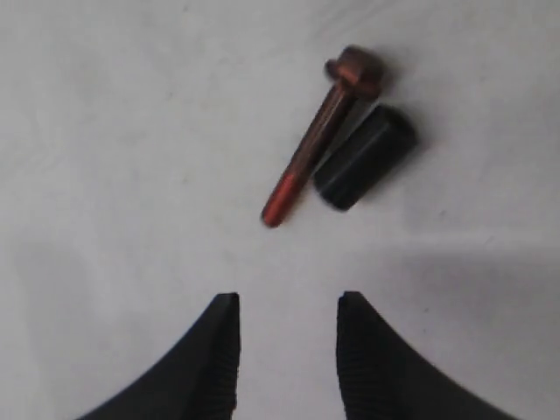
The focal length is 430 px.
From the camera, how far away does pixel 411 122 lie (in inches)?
5.34

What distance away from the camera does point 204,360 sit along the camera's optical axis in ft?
0.275

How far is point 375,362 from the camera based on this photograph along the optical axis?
3.23 inches

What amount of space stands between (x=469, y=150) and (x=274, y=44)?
7.3cm

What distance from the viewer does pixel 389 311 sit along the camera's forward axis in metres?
0.156

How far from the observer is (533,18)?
0.377 ft

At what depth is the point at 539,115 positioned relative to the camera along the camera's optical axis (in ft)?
0.393

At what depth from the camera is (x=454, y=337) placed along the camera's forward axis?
0.485 ft

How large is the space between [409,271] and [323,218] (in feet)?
0.115

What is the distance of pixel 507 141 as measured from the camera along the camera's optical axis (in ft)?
0.410

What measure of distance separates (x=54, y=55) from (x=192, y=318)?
0.448 ft

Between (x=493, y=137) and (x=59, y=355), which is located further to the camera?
(x=59, y=355)

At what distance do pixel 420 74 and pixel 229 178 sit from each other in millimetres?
81

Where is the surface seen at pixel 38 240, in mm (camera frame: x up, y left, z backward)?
(-27, 139, -243)

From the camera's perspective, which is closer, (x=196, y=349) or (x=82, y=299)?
(x=196, y=349)

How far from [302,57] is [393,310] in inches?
3.71

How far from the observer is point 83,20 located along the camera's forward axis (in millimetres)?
186

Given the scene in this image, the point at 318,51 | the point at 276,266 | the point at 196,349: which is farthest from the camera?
the point at 276,266

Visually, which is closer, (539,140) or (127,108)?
(539,140)

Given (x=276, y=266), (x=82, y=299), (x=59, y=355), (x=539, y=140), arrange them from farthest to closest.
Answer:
1. (x=59, y=355)
2. (x=82, y=299)
3. (x=276, y=266)
4. (x=539, y=140)

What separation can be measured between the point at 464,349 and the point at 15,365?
29.2 cm

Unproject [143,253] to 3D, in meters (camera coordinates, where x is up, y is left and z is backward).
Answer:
(-0.029, 0.068, -0.207)

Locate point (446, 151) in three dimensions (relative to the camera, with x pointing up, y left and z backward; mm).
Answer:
(12, -49, -133)
